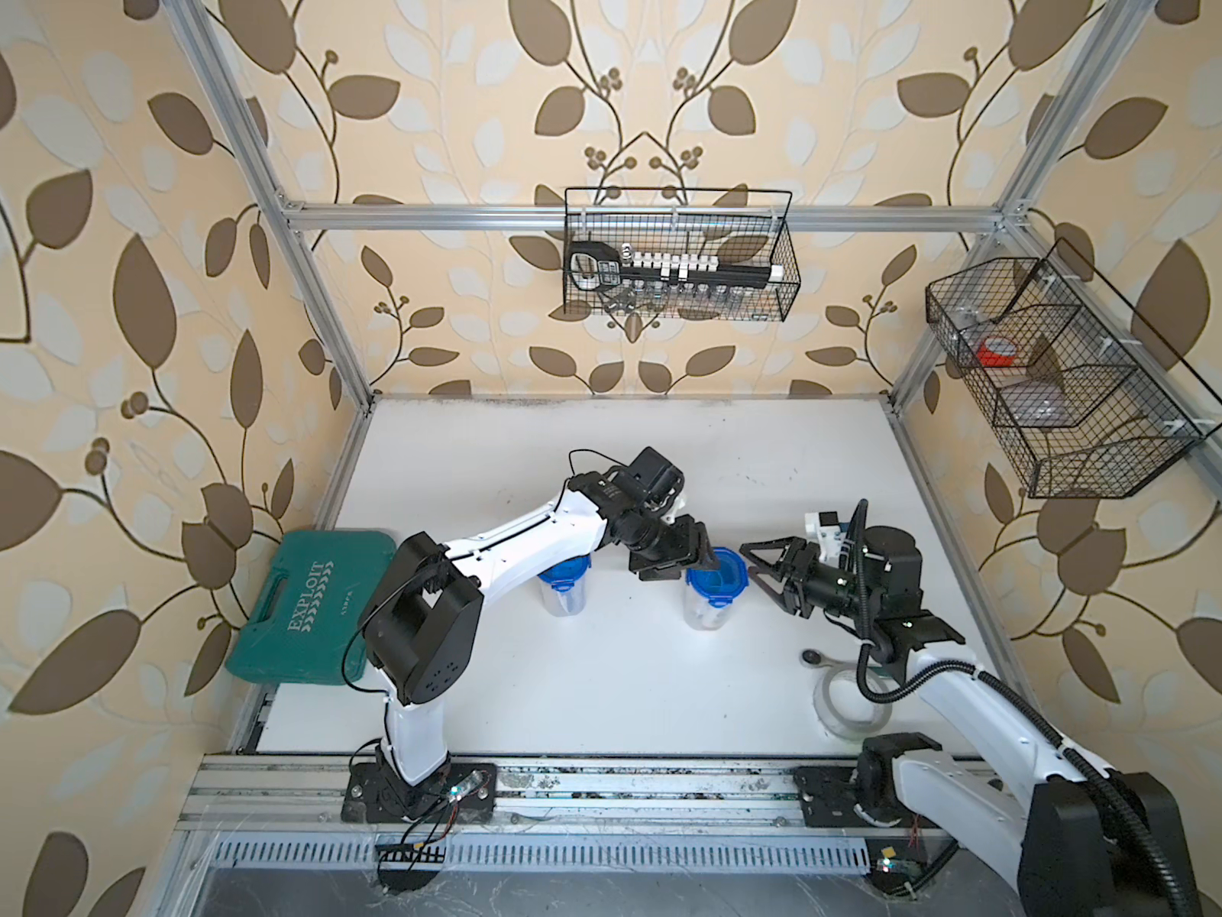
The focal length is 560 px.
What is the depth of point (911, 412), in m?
1.236
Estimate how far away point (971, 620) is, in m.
0.916
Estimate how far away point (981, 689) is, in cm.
52.5
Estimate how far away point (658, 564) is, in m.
0.751
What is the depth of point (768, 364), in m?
1.189
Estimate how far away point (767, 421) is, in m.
1.187
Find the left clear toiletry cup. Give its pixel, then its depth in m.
(562, 603), 0.876 m
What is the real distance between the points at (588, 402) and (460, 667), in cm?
79.9
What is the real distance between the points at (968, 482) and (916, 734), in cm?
52.1
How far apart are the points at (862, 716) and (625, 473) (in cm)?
51.3
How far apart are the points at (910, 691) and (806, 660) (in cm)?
30.1
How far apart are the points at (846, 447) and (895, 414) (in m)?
0.197
